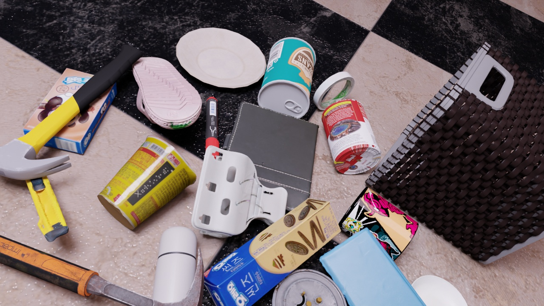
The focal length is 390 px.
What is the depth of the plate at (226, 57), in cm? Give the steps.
Edge pixels: (176, 44), (264, 73)
Actual size ≈ 19.5 cm
Size in pixels = √((264 - 176)² + (73 - 44)²) = 93 px
Distance from the camera = focal length × actual size / size in pixels = 390 × 19.5 / 93 = 81.8 cm
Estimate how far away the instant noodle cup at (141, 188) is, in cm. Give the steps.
Edge pixels: (113, 216), (178, 152)
Actual size ≈ 13.3 cm
Size in pixels = √((178 - 113)² + (216 - 152)²) = 91 px
Distance from the camera = focal length × actual size / size in pixels = 390 × 13.3 / 91 = 57.0 cm
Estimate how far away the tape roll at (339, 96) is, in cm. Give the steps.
Edge pixels: (313, 101), (353, 77)
Actual size ≈ 9.5 cm
Size in pixels = √((353 - 313)² + (101 - 77)²) = 47 px
Distance from the camera = focal length × actual size / size in pixels = 390 × 9.5 / 47 = 78.8 cm
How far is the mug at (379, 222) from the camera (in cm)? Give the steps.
Edge pixels: (350, 205), (407, 245)
Actual size ≈ 11.5 cm
Size in pixels = √((407 - 350)² + (245 - 205)²) = 70 px
Distance from the camera = focal length × actual size / size in pixels = 390 × 11.5 / 70 = 64.1 cm
